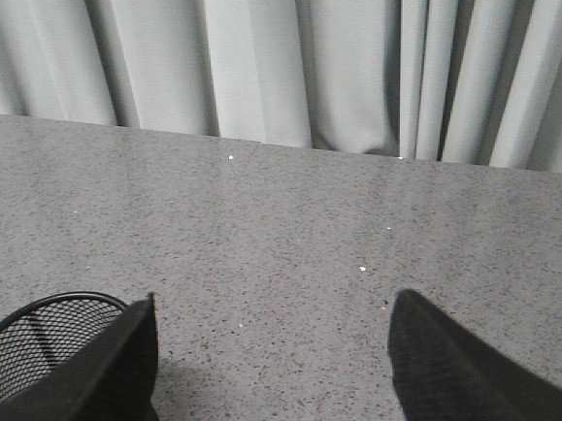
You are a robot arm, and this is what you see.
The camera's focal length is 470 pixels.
(1) The point at x=183, y=240 and the point at x=432, y=150: how much farther off is the second one?
Solution: 13.7 centimeters.
(2) I want to know how far the point at x=84, y=139 is from the camera.
Solution: 64.4 centimeters.
(3) does the point at x=50, y=323 sit further than 10 centimeters away from the lens
(yes/no)
Solution: Yes.
(4) Looking at this photo, is the point at x=442, y=324 farther from the camera than the point at x=299, y=237? (yes/no)
Solution: No.
(5) How far does the camera sit from the point at x=380, y=22?
Solution: 53.2 centimeters.
(6) Distance of the point at x=299, y=237 relative to the point at x=432, y=150?
Solution: 24.2 centimeters.
(7) How distant is the point at x=50, y=323 from the point at x=380, y=22?
Solution: 44.6 centimeters.
